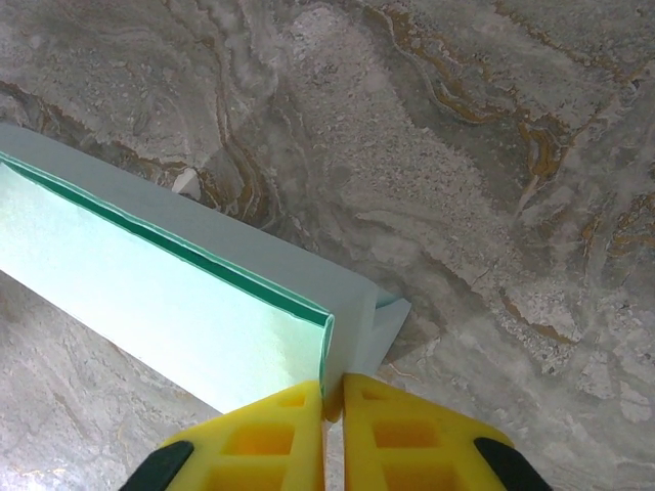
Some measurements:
the point at (257, 224) distance from lens:
23.3 cm
closest to lens, the point at (134, 304) or the point at (118, 351):
the point at (134, 304)
the point at (526, 390) depth (from camera):
18.5 cm
which nearer the point at (551, 175) or the box near (154, 298):
the box near (154, 298)
distance from the point at (526, 390) to the box near (154, 298):
16.7 cm
distance between the point at (553, 341) and the point at (551, 175):
7.8 cm
camera range to the point at (409, 237):
20.6 cm
